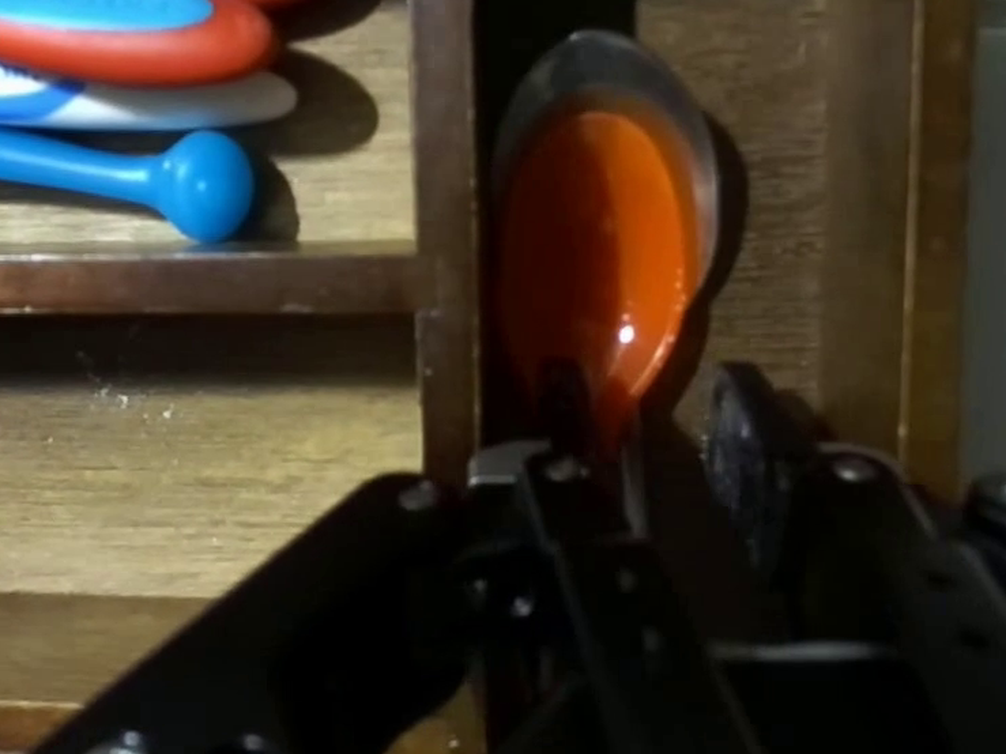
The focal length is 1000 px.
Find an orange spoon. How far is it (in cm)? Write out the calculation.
Location: (603, 165)
Endpoints: (605, 31), (605, 457)
Span in the image = 457 - 31 = 426 px
Real span ~ 7.7 cm
Depth = focal length * real span / span in the image = 1000 * 7.7 / 426 = 18.1 cm
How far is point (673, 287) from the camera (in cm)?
17.8
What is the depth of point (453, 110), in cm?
14.2
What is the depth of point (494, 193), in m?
0.181
